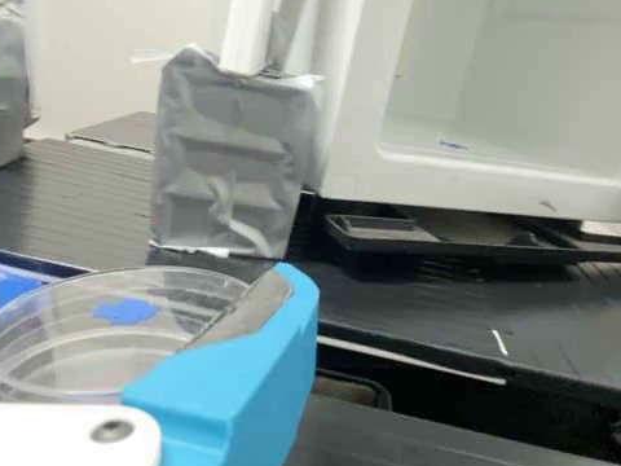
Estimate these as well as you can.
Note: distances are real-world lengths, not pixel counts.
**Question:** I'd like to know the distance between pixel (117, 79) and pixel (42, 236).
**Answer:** My estimate is 0.924 m.

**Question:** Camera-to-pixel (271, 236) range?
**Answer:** Maybe 0.362 m.

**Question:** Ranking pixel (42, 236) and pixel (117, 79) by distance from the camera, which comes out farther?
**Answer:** That's pixel (117, 79).

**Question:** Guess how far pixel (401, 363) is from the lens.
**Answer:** That's 0.299 m.

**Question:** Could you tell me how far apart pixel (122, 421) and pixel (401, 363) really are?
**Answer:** That's roughly 0.244 m.

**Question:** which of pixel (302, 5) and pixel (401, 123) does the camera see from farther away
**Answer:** That's pixel (401, 123).

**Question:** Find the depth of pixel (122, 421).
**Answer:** Depth: 0.070 m.

